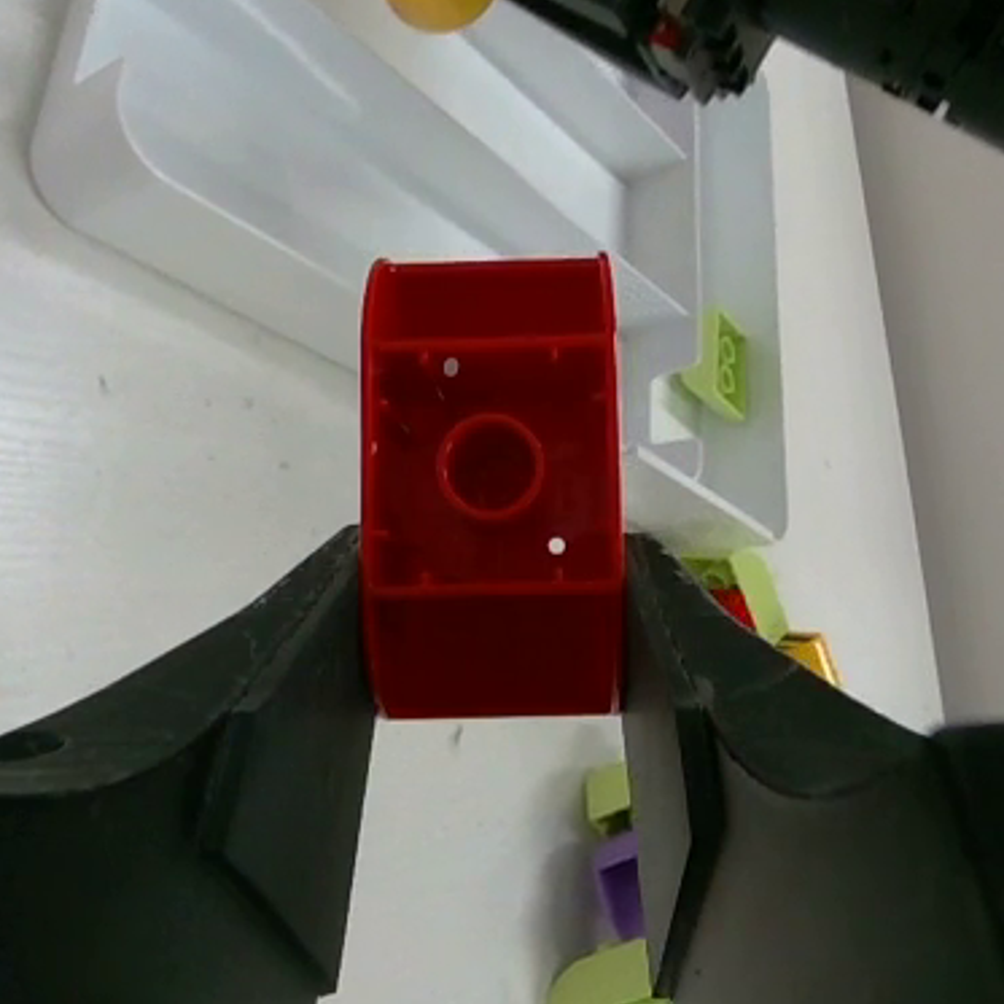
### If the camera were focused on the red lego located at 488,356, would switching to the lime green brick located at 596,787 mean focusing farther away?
yes

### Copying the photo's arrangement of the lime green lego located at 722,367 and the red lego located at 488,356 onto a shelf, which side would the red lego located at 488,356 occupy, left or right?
left

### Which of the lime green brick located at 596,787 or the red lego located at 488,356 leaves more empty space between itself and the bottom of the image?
the red lego

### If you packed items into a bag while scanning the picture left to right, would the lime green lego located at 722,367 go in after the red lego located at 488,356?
yes

